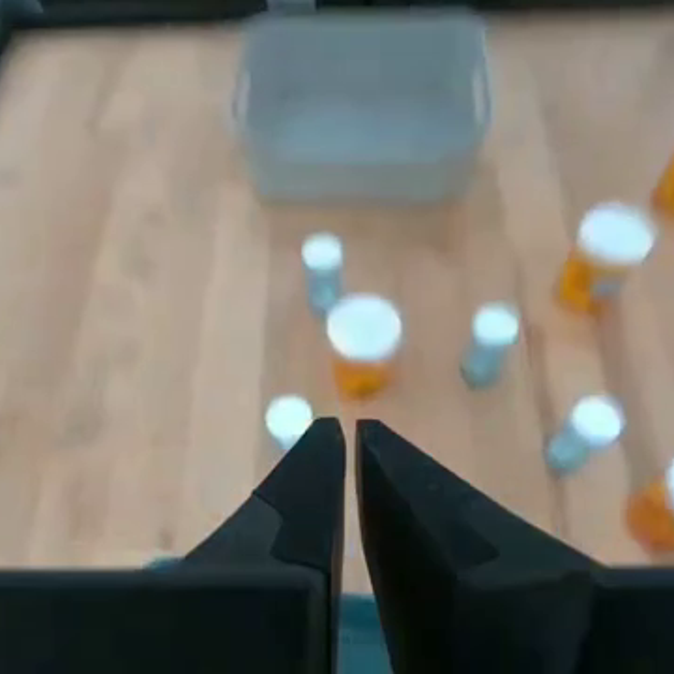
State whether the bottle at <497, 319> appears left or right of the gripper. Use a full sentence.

In the photo, the bottle at <497, 319> is found to the right of the gripper.

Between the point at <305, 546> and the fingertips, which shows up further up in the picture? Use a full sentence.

In the picture, the fingertips appear further up.

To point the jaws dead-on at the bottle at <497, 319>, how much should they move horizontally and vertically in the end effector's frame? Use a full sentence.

The sideways and vertical offset from the gripper's axis to the bottle at <497, 319> is 11.2 cm right and 5.7 cm down.

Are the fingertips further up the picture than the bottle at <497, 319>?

No.

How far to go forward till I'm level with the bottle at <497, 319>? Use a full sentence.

The bottle at <497, 319> lies ahead of the gripper tips, along the gripper axis, by 25.5 cm.

